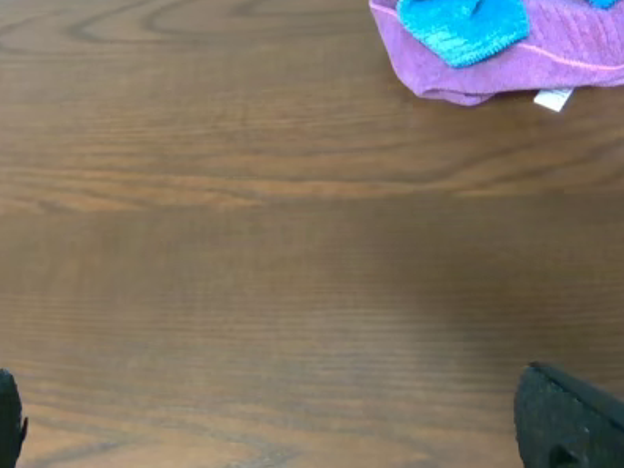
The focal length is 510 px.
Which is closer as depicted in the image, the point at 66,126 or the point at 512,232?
the point at 512,232

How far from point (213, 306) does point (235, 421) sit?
8.2 cm

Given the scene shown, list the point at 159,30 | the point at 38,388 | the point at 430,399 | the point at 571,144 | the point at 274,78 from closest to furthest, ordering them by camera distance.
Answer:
the point at 430,399
the point at 38,388
the point at 571,144
the point at 274,78
the point at 159,30

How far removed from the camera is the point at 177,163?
17.13 inches

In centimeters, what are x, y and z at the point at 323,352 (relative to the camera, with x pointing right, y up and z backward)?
(0.7, -7.8, -34.3)

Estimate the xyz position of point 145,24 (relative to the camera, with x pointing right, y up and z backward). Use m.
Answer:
(-0.183, 0.231, -0.538)

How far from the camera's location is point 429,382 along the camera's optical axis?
0.33m

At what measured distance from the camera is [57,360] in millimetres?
358

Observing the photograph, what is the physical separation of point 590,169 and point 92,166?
0.40 m

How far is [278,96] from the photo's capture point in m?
0.46

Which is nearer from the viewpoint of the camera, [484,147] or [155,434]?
[155,434]

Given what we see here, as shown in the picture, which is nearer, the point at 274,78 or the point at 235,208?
the point at 235,208

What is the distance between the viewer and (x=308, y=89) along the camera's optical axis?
46.0cm

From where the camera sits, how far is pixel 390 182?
0.40 m

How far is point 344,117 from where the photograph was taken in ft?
1.44

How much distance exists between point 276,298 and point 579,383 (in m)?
0.29

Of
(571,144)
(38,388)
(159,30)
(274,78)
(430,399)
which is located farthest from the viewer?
(159,30)

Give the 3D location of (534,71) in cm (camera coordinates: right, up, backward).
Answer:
(16.1, 11.8, -38.6)

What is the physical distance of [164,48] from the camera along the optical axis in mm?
513

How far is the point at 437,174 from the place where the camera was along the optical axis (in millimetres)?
400

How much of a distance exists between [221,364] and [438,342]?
14.3 centimetres

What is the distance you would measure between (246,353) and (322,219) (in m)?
0.12

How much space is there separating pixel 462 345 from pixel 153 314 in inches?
8.40
